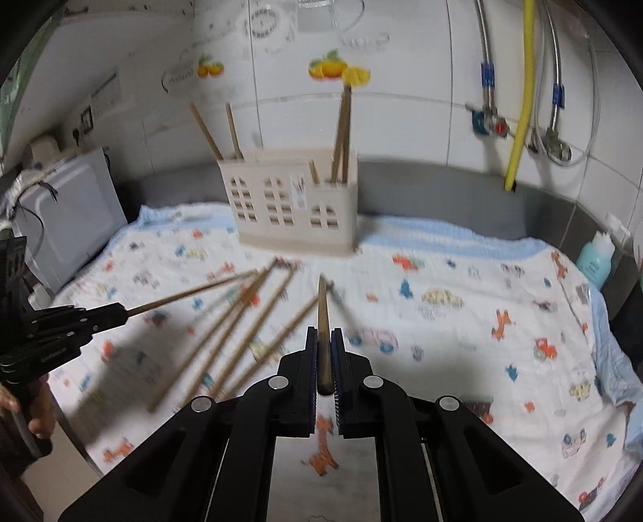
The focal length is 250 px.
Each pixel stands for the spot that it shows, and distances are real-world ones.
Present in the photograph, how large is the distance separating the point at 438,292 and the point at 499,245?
7.86 inches

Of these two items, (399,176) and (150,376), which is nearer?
(150,376)

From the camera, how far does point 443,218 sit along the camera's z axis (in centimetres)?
39.3

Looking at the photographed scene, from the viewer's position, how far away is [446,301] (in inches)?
10.74

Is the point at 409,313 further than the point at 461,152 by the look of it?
No

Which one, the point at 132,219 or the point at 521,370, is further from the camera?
the point at 132,219

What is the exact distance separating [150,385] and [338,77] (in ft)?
1.629

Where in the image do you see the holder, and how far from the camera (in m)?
(295, 200), 0.309 m

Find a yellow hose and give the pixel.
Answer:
(527, 102)

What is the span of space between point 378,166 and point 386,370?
0.307 metres

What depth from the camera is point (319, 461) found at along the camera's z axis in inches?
6.07

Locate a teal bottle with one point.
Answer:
(594, 259)

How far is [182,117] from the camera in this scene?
0.388m

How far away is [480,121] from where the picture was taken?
277 mm

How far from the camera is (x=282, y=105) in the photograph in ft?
1.161

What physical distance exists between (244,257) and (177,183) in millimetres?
296

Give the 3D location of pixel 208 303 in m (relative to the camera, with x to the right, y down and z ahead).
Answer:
(-0.145, 0.039, 0.296)

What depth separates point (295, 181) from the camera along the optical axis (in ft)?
0.954

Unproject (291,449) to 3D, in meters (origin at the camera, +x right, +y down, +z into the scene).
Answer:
(-0.024, 0.143, 0.163)

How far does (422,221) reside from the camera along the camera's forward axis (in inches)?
15.82
